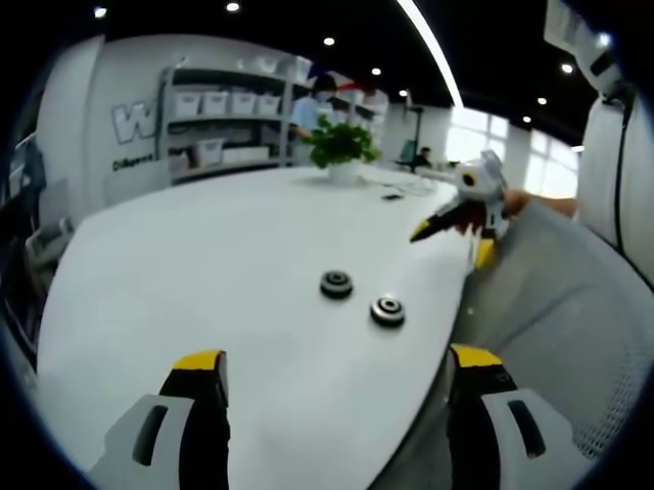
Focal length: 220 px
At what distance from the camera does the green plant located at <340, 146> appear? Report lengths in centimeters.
84.4cm.

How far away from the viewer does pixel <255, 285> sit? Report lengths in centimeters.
28.2cm.

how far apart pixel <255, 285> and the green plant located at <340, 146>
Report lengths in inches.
29.8in.

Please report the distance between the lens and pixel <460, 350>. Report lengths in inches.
3.6in.

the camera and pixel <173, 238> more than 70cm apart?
No.

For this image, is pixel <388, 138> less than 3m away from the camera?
No.

